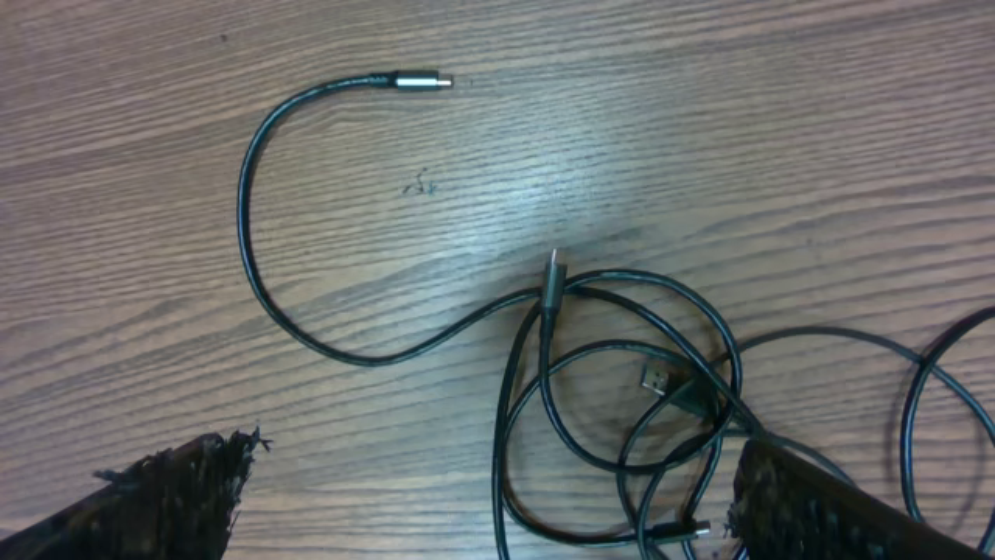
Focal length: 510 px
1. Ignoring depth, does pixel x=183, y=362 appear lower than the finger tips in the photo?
no
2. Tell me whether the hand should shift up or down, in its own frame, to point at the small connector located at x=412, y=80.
up
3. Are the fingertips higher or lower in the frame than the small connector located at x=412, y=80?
lower
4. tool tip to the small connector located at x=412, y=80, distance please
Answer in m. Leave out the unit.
0.223
